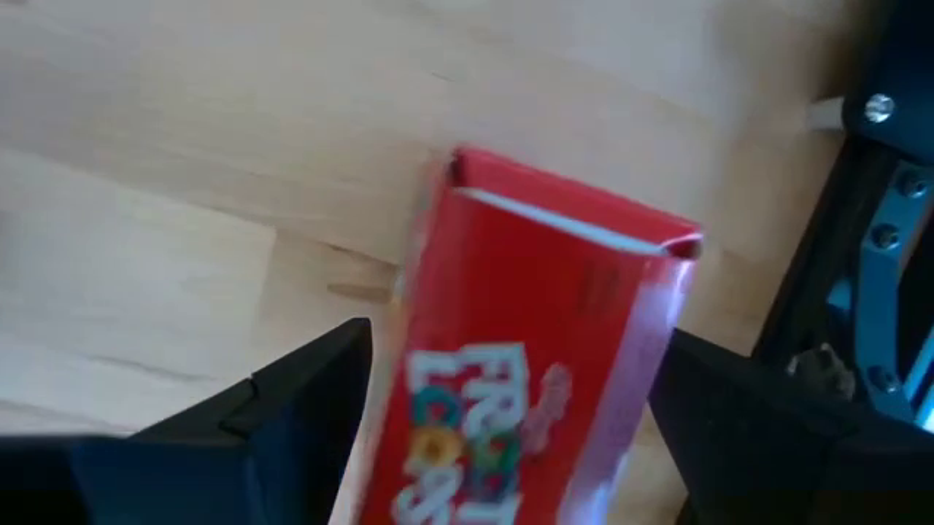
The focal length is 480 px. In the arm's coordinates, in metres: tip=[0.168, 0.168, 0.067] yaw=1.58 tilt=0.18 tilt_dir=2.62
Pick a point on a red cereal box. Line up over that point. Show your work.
Red cereal box: at (549, 277)
Going straight down, the gripper lands at: (510, 339)
Gap right in the picture ~ -0.003 m
Gap up in the picture ~ 0.025 m
Picture right, in the arm's axes = (cos(yaw), sin(yaw)) = (cos(1.58), sin(1.58)) = (-0.009, 1.000)
Picture up, in the arm's axes = (-sin(yaw), cos(yaw)) = (-1.000, -0.009)
Move = gap right * picture right + gap up * picture up = -0.003 * (-0.009, 1.000) + 0.025 * (-1.000, -0.009) = (-0.025, -0.003) m
Goal = tip + move = (0.168, 0.168) + (-0.025, -0.003) = (0.143, 0.165) m
Length of the move = sqrt((-0.025)**2 + (-0.003)**2) = 0.025 m
Already lined up (within 0.02 m)? 0.025 >= 0.02, so no
